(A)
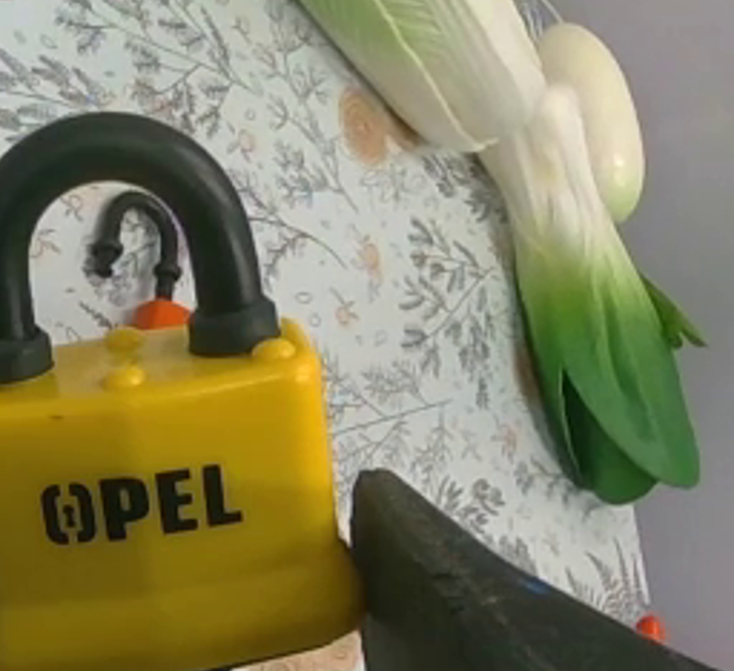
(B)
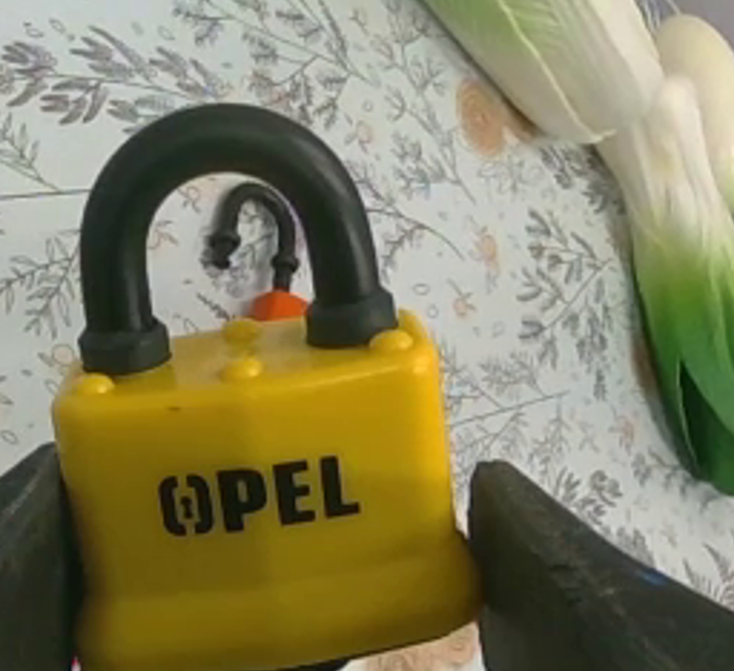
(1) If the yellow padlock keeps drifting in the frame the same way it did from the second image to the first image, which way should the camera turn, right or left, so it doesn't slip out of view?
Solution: left
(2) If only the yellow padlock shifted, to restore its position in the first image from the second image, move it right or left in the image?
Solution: left
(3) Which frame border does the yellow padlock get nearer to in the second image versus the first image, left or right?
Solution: right
